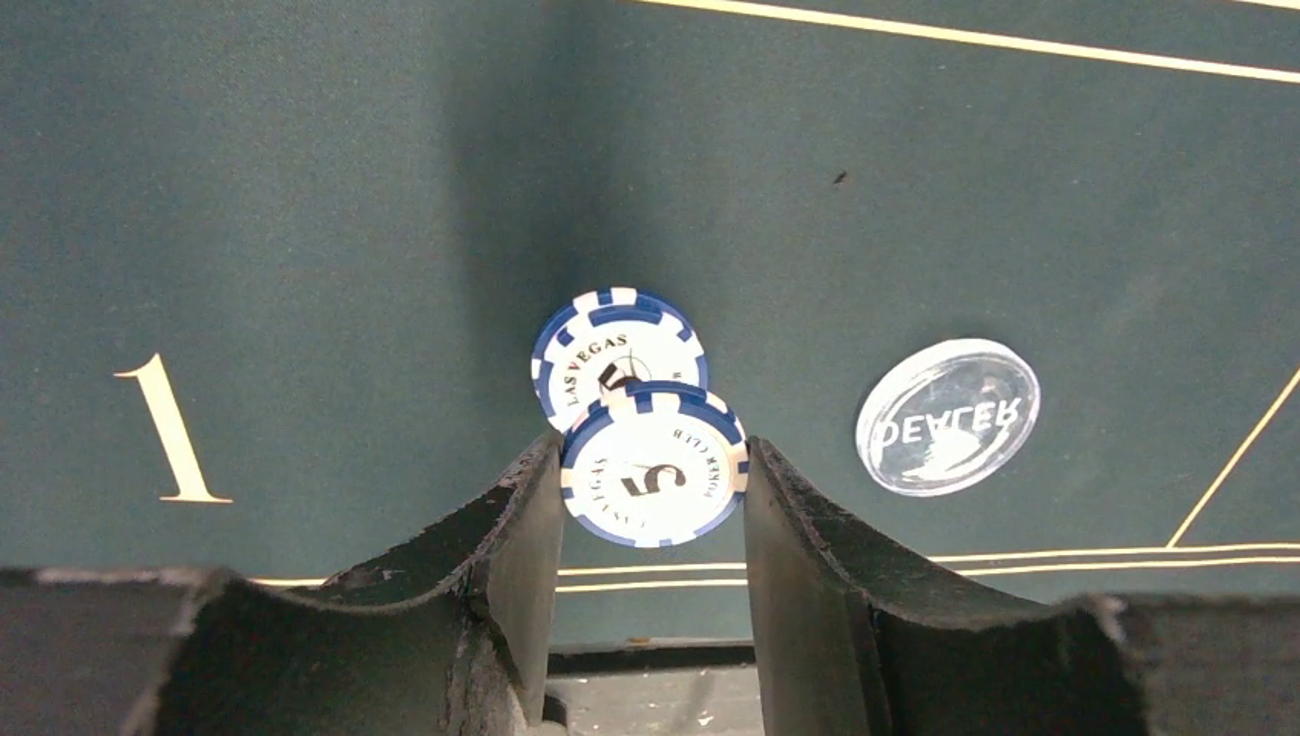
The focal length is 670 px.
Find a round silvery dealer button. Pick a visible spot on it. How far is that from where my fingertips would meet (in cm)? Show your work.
Where the fingertips would meet: pixel (655, 452), depth ≈ 14.9 cm
Round silvery dealer button: pixel (949, 410), depth ≈ 18.1 cm
Forward = object depth - fingertip depth = 18.1 - 14.9 = 3.2 cm
Right of the fingertips ≈ 8.0 cm
Down from the fingertips ≈ -0.8 cm
Straight-line distance = √(forward² + right² + down²) = √(3.2² + 8.0² + (-0.8)²) = 8.7 cm
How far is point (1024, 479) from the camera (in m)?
0.203
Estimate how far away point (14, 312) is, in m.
0.133
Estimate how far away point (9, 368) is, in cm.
13.9
